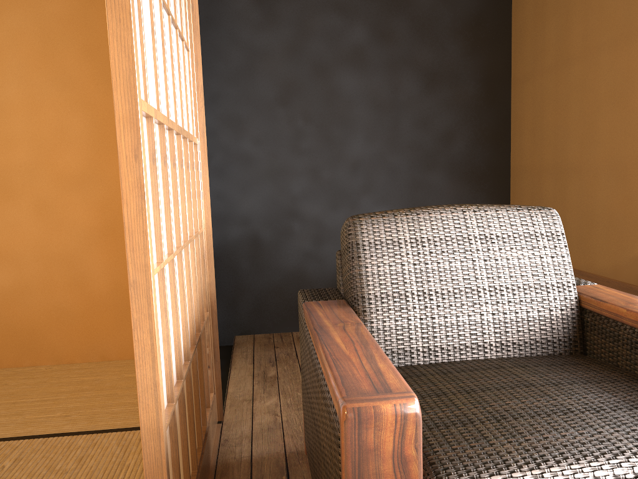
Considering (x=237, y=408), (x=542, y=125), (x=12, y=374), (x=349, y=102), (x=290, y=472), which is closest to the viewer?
(x=290, y=472)

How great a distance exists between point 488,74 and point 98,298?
239cm

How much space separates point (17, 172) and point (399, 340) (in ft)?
6.86

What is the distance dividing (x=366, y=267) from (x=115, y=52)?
2.64ft

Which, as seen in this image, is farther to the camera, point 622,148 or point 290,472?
point 622,148

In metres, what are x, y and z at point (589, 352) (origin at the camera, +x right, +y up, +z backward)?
(0.72, -0.27, -1.47)

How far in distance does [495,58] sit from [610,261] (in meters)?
1.38

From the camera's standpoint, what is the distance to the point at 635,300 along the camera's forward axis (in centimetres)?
139

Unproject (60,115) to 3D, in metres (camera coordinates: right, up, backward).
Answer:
(-1.21, 0.63, -2.58)

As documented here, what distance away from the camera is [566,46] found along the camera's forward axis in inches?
100

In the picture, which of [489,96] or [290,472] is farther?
[489,96]

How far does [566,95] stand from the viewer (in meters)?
2.57

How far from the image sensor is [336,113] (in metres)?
3.02

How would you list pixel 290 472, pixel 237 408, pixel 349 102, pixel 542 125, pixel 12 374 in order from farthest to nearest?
pixel 349 102, pixel 542 125, pixel 12 374, pixel 237 408, pixel 290 472

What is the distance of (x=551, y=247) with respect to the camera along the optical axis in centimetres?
151

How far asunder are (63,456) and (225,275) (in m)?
1.41

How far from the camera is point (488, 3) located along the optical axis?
3037 millimetres

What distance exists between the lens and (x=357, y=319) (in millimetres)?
1312

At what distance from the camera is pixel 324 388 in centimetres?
104

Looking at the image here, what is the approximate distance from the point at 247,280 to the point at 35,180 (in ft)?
3.81

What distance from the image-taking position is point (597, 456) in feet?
2.88

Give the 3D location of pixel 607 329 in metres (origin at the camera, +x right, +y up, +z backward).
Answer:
(0.72, -0.20, -1.39)

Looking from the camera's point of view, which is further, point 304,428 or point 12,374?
point 12,374
